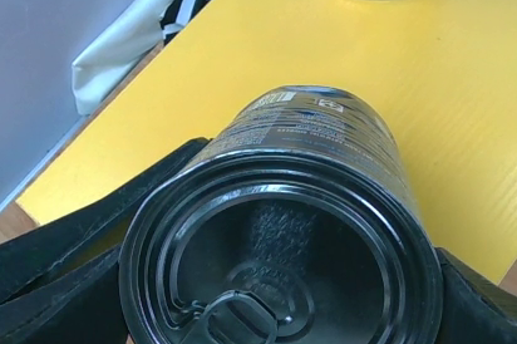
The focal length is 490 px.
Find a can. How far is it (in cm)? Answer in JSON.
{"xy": [279, 268], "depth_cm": 12.0}
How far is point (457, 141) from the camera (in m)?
0.255
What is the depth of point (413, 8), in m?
0.289
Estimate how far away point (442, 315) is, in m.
0.121
